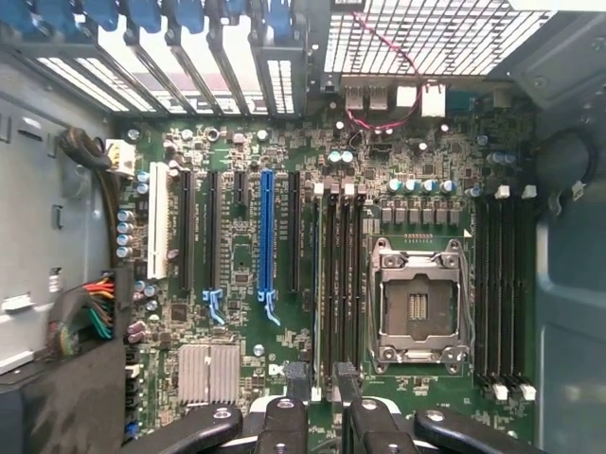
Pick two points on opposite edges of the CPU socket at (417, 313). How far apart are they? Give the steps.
Real size ≈ 8.5 cm
Edge pixels: (417, 362), (418, 250)
Size in pixels = sqrt((418 - 417)^2 + (362 - 250)^2) = 112 px
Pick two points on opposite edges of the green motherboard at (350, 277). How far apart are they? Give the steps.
Real size ≈ 29.3 cm
Edge pixels: (153, 282), (531, 273)
Size in pixels = sqrt((531 - 153)^2 + (282 - 273)^2) = 378 px
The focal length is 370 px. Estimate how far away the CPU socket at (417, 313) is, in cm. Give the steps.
Distance from the camera = focal length * real size / size in pixels = 370 * 8.5 / 112 = 28.1 cm
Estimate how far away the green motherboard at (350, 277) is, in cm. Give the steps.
Distance from the camera = focal length * real size / size in pixels = 370 * 29.3 / 378 = 28.7 cm
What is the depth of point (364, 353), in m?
0.285
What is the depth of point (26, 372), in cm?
18.7
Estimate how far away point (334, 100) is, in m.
0.287
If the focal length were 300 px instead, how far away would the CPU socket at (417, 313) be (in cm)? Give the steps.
Distance from the camera = focal length * real size / size in pixels = 300 * 8.5 / 112 = 22.8 cm
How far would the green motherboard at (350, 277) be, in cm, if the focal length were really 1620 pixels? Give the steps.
Distance from the camera = focal length * real size / size in pixels = 1620 * 29.3 / 378 = 125.6 cm
